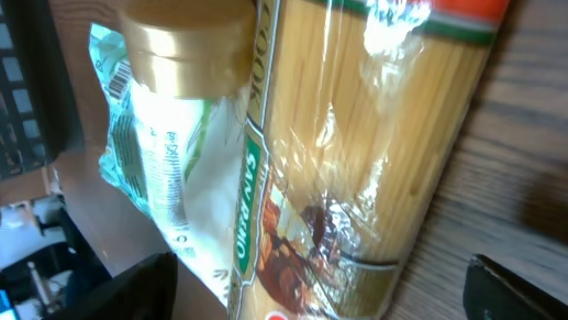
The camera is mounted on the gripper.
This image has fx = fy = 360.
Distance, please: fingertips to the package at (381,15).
about 69 millimetres
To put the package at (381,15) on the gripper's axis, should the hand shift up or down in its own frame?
up
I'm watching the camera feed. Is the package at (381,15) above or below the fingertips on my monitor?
above
